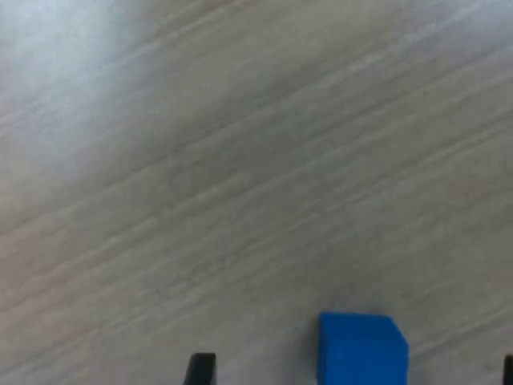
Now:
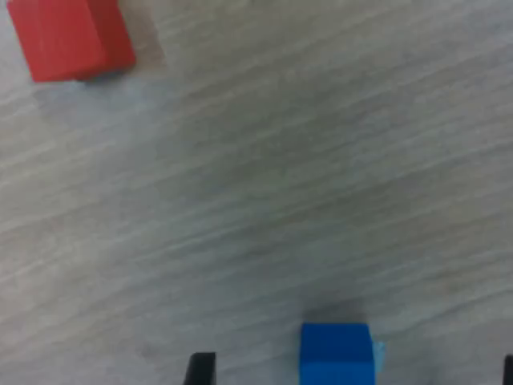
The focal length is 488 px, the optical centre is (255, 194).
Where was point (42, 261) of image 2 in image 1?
out of view
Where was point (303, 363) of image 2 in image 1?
moved
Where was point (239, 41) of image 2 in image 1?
out of view
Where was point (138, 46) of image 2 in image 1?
out of view
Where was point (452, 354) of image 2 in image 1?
out of view
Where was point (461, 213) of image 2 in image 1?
out of view
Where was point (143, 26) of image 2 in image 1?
out of view
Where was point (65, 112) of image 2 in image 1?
out of view
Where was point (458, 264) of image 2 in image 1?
out of view
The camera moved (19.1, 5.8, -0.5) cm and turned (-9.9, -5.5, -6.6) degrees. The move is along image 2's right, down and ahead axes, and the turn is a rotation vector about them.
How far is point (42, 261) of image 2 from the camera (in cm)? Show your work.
Match in image 1: out of view, so can't triangulate
Estimated depth ≈ 19.5 cm
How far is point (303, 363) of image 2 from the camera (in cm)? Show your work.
Match in image 1: it moved, so can't triangulate
Estimated depth ≈ 16.6 cm
